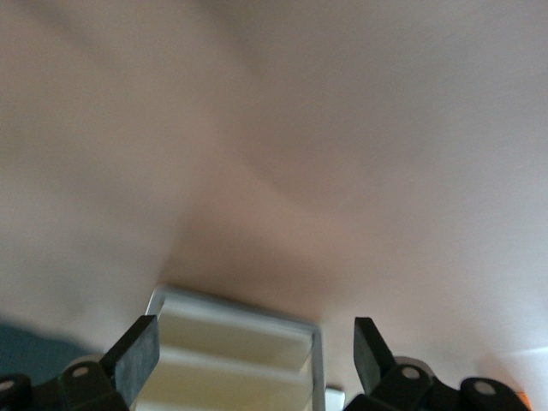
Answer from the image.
**How do the spot at pixel (356, 263) and the spot at pixel (51, 38) compare, which is closer to the camera?**
spot at pixel (51, 38)

**Compute the depth of the spot at pixel (437, 139) in camera coordinates. I need it in cm. Leave out the unit.**
25.2

**What's the camera's distance to the spot at pixel (33, 52) (cm)? Leave out the unit.**
22.1

